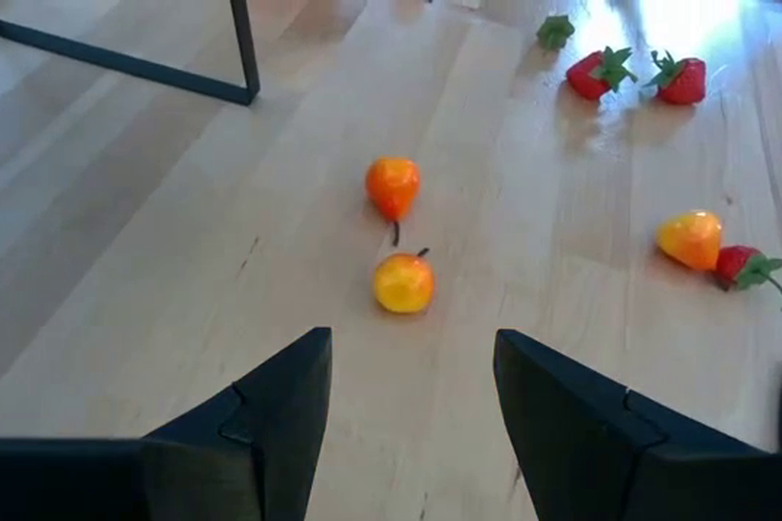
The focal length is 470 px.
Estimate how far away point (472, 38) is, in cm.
39.5
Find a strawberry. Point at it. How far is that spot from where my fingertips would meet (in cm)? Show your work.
Where the fingertips would meet: pixel (411, 349), depth ≈ 11.0 cm
Strawberry: pixel (594, 74), depth ≈ 34.1 cm
Forward = object depth - fingertip depth = 34.1 - 11.0 = 23.1 cm
Right of the fingertips ≈ 15.5 cm
Down from the fingertips ≈ -15.9 cm
Straight-line distance = √(forward² + right² + down²) = √(23.1² + 15.5² + (-15.9)²) = 32.0 cm
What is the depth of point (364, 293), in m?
0.25
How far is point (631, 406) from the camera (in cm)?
6.8
